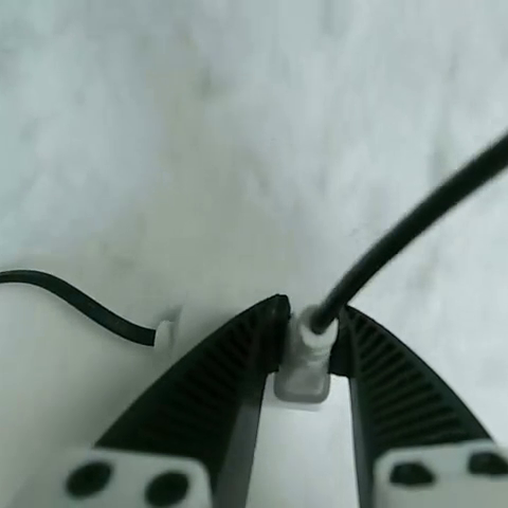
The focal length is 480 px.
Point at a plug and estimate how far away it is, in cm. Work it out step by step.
Pixel: (301, 370)
Edges: (285, 352), (329, 358)
Apparent size = sqrt((329 - 285)^2 + (358 - 352)^2) = 44 px
Physical size ≈ 1.2 cm
Depth = focal length * physical size / apparent size = 480 * 1.2 / 44 = 13.1 cm
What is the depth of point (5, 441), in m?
0.164
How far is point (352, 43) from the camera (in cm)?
15.0
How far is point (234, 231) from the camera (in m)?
0.153
